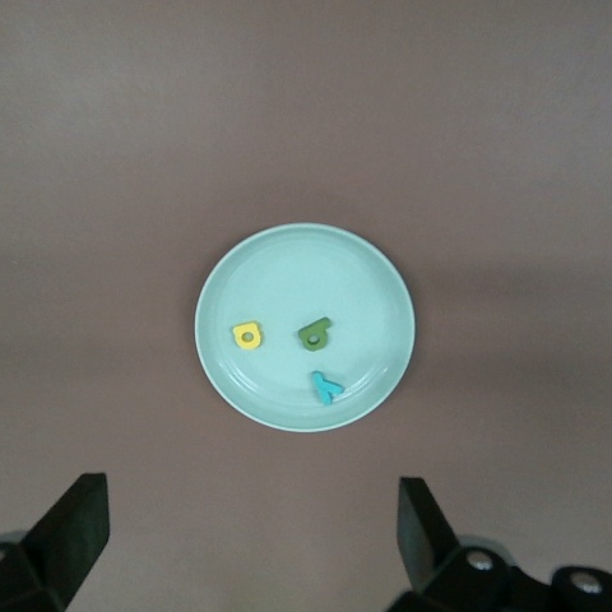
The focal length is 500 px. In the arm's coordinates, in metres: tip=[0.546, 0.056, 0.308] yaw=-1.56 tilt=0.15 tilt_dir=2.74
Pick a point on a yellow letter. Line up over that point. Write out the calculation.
Yellow letter: pixel (246, 335)
Spot straight below the gripper: (294, 290)
Gap right in the image ~ -0.046 m
Gap up in the image ~ -0.045 m
Image right, in the arm's axes = (cos(yaw), sin(yaw)) = (cos(-1.56), sin(-1.56)) = (0.011, -1.000)
Image up, in the arm's axes = (-sin(yaw), cos(yaw)) = (1.000, 0.011)
Move = gap right * image right + gap up * image up = -0.046 * (0.011, -1.000) + (-0.045) * (1.000, 0.011) = (-0.046, 0.046) m
Goal = tip + move = (0.546, 0.056) + (-0.046, 0.046) = (0.500, 0.102) m
Distance to move = sqrt((-0.046)**2 + 0.046**2) = 0.065 m
Lined up already (within 0.02 m)? 0.065 >= 0.02, so no
